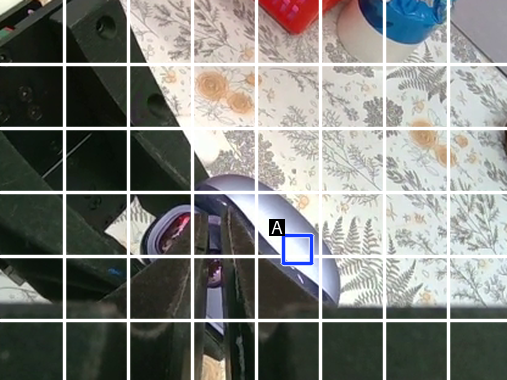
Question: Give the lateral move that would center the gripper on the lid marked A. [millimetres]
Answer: 26 right

